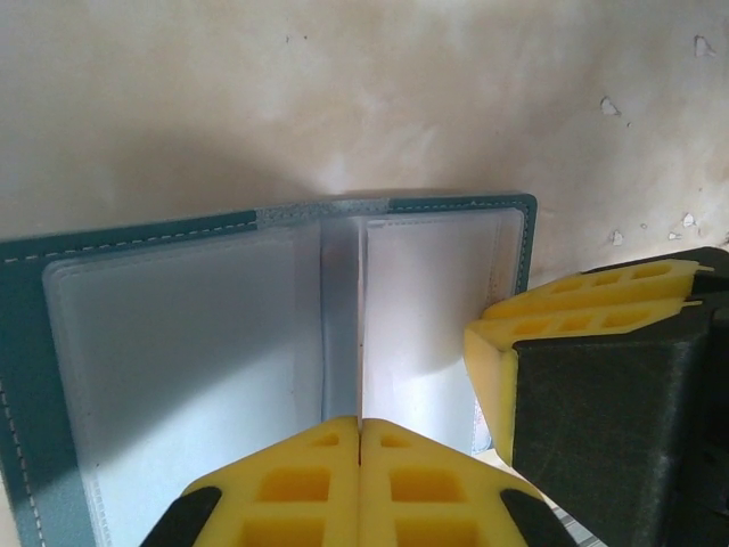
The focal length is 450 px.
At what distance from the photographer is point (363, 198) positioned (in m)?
0.130

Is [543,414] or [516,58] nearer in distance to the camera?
[543,414]

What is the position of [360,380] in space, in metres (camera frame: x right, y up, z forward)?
(0.001, -0.032, 0.139)

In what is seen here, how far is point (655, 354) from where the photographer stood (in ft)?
0.280

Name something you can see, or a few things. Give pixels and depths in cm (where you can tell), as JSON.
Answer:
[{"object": "card holder", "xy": [171, 376], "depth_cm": 11.6}, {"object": "table", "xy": [342, 91], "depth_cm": 11.8}, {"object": "clear leaf", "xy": [361, 319]}]

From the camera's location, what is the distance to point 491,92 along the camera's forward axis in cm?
13.8

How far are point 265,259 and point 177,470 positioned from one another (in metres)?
0.064

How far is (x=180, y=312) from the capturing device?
4.47 inches

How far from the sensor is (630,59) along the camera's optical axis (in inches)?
6.24

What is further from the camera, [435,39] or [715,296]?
[435,39]

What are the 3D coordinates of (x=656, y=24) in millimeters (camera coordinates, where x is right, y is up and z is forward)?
(107, 90, 158)

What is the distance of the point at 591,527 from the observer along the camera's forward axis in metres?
0.107

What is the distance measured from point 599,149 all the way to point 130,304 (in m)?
0.165

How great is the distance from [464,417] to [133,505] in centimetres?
11.3

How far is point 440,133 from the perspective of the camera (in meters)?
0.135

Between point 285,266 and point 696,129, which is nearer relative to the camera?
point 285,266

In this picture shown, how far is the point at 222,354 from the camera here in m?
0.121

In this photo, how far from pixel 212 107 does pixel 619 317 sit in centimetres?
10.9
